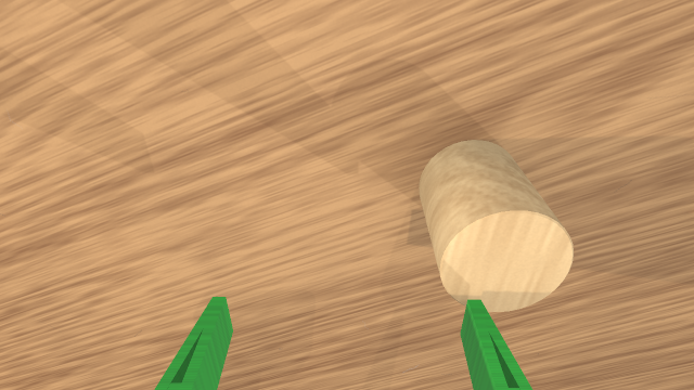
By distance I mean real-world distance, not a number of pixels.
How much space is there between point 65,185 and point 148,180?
3.3 centimetres

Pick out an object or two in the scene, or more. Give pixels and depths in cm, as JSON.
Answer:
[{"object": "cylinder", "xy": [491, 229], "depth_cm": 11.3}]

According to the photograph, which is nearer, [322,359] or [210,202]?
[210,202]

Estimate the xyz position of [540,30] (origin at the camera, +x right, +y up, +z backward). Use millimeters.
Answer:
(60, 51, -131)

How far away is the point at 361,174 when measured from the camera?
0.519 feet

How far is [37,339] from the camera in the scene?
0.208 m

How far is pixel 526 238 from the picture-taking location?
0.114 metres

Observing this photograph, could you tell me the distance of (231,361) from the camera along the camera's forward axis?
214 millimetres

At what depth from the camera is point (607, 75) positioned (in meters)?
0.138

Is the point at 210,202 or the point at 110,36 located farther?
the point at 210,202

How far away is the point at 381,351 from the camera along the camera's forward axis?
8.19 inches

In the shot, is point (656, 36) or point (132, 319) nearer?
point (656, 36)

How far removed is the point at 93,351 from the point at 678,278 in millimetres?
274

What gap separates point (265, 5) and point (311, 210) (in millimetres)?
75

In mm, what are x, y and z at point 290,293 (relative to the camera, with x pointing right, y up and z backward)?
(-25, -44, -189)

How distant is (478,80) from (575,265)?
94 mm

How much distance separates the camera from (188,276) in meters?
0.185

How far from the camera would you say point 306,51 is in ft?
0.446
